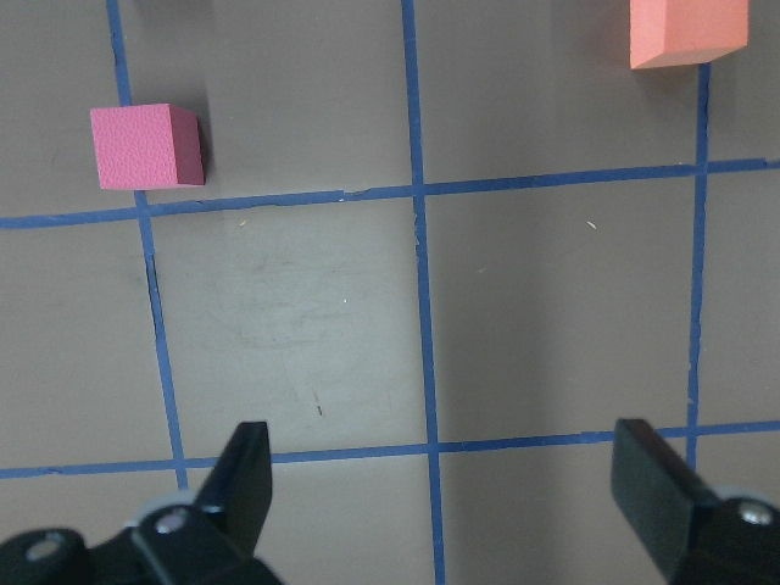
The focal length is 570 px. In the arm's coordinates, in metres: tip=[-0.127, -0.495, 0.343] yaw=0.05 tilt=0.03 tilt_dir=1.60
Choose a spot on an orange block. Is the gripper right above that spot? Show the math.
Orange block: at (673, 31)
Going straight down, the gripper lands at: (422, 267)
Gap right in the picture ~ 0.177 m
Gap up in the picture ~ 0.171 m
Picture right, in the arm's axes = (cos(yaw), sin(yaw)) = (cos(0.05), sin(0.05)) = (0.999, 0.050)
Picture up, in the arm's axes = (-sin(yaw), cos(yaw)) = (-0.050, 0.999)
Move = gap right * picture right + gap up * picture up = 0.177 * (0.999, 0.050) + 0.171 * (-0.050, 0.999) = (0.168, 0.180) m
Target = tip + move = (-0.127, -0.495) + (0.168, 0.180) = (0.041, -0.315) m
Distance to move = sqrt(0.168**2 + 0.180**2) = 0.246 m
Lined up (within 0.02 m)? 0.246 >= 0.02, so no
